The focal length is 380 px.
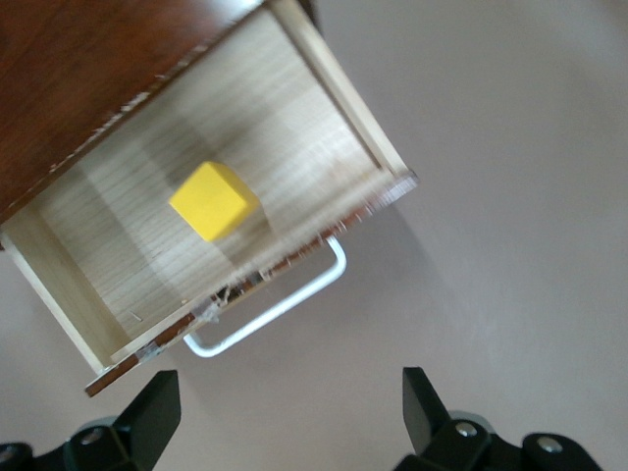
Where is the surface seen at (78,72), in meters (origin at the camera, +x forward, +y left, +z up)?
(0.269, 0.170, 0.118)

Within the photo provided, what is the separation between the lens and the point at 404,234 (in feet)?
1.510

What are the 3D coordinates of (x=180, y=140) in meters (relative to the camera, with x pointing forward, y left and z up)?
(0.355, 0.128, 0.090)

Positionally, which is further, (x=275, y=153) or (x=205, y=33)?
(x=275, y=153)

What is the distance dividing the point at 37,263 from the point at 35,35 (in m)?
0.187

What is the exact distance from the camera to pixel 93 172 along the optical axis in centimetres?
36.5

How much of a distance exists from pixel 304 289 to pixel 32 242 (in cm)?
25.3

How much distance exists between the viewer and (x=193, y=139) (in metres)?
0.353

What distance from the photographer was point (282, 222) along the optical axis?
354 mm

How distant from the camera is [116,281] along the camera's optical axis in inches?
14.74

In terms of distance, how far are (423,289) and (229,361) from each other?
10.45 inches

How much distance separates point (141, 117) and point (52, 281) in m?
0.170

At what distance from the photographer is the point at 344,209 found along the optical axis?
0.299m

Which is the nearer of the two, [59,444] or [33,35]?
[33,35]

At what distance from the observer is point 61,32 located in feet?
0.883

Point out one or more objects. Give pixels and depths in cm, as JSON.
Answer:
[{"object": "block", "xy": [214, 200], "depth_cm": 30.7}, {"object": "handle", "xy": [270, 312], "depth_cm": 33.3}, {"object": "drawer", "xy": [108, 235], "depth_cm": 37.1}]

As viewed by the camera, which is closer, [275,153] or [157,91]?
[157,91]

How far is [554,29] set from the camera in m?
0.426
